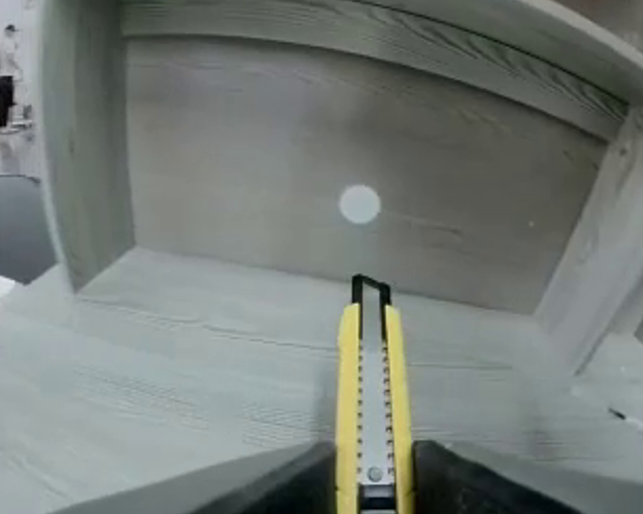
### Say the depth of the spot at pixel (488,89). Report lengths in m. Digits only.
0.304

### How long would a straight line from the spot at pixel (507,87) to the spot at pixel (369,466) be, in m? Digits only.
0.382

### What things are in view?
A yellow, black and grey tool, a pale wood-grain shelf compartment with a white round spot on its back panel, and the dark tips of a gripper.

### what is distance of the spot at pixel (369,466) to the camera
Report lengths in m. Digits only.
0.090

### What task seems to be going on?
Moving a yellow tool at a shelf.

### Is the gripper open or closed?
It looks closed.

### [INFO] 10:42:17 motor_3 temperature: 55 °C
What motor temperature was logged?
The logged temperature of motor_3 was 55 °C.

